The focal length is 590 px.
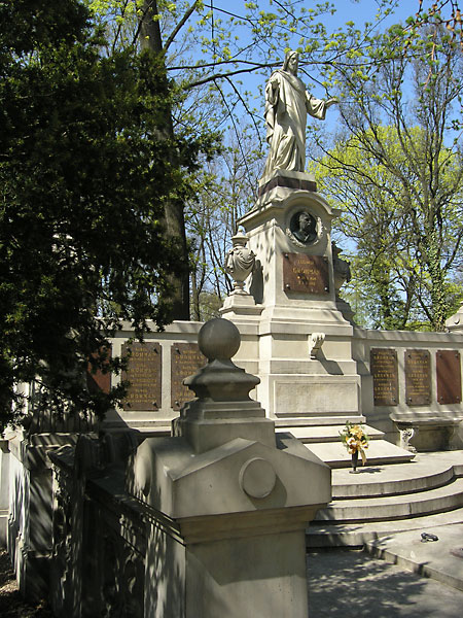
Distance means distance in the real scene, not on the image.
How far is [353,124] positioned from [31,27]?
794 inches

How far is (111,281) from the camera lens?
16.7 feet

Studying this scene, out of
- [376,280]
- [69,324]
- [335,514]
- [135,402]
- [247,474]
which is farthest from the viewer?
[376,280]

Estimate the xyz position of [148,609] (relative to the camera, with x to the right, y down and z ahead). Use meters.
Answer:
(-0.42, 1.53, 3.02)

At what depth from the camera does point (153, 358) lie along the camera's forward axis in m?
10.8

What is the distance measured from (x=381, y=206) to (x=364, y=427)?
594 inches

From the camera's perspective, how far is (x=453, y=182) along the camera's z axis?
2447cm

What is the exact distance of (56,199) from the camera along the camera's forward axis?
4.34 m

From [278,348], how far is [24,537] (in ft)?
17.8

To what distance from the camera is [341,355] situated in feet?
37.8

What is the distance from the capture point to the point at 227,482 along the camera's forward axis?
8.89 ft

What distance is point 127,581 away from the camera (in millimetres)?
3598

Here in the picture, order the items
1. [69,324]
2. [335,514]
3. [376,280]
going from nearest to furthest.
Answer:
[69,324]
[335,514]
[376,280]

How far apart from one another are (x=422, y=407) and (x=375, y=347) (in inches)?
71.9

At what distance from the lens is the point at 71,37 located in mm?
5547

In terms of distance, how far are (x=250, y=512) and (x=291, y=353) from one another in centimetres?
840

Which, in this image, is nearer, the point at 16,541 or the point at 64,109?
the point at 64,109

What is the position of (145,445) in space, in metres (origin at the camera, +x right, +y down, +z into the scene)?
(-0.43, 0.69, 2.99)

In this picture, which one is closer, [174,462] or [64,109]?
[174,462]

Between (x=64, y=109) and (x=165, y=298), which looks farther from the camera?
(x=165, y=298)

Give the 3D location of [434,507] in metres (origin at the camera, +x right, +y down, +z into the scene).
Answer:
(2.71, 2.64, 7.88)

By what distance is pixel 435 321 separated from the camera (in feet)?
69.9

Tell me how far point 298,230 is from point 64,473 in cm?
730
